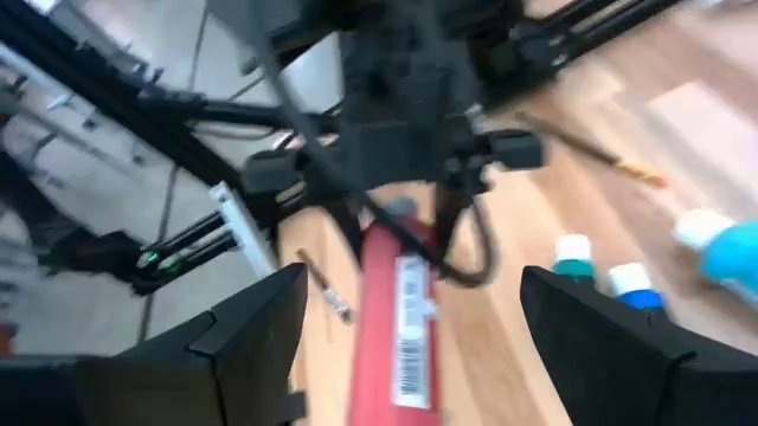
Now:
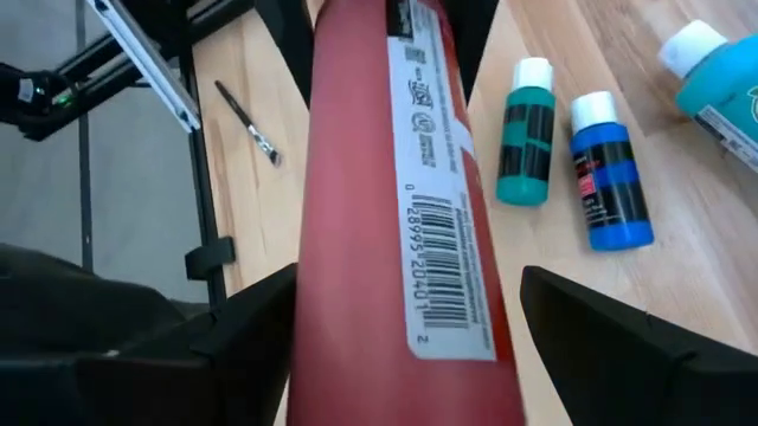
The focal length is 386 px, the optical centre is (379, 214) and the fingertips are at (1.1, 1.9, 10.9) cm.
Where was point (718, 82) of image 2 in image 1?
[733, 258]
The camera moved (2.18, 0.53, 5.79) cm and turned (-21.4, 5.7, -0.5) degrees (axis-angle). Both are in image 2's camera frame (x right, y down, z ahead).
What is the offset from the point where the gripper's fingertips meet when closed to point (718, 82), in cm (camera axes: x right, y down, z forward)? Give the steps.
In image 1: (733, 258)
Lens distortion: small
Corrected for the turn = (733, 258) rotated by (21.4, -5.7, 0.5) degrees = (676, 116)
Parallax in x = 676 - 718 = -42 px
Pixels from centre = 676 - 379 = 297 px
Depth = (focal length * move right - pixels from centre * move ahead) / parallax = (386 * 2.18 - 297 * 5.79) / (-42) = (841.48 - 1719.63) / (-42) = -878.15 / (-42) = 20.9 cm
Right of the camera ~ 18.5 cm
Down from the camera ~ -7.3 cm
Offset = (right, down, depth) - fingertips = (18.5, -7.3, 20.9) - (1.1, 1.9, 10.9) = (17.4, -9.2, 10.0) cm
Between the fingers? no
